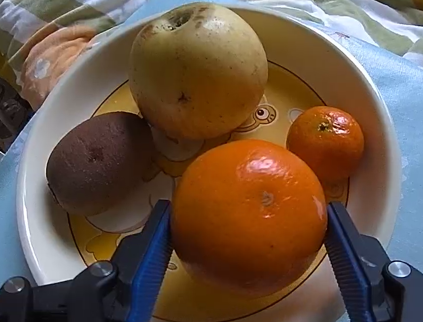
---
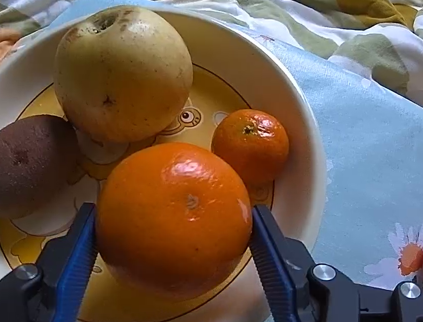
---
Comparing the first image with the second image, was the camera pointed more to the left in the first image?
yes
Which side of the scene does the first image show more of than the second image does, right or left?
left
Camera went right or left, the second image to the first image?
left
